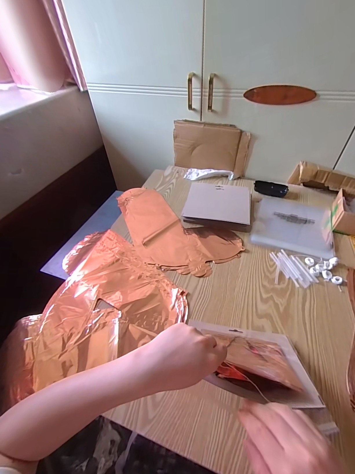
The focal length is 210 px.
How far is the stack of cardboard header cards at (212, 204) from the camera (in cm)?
67.5
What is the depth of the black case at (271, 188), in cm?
73.7
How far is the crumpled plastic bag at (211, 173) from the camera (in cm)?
82.1
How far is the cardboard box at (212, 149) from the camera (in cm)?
79.7
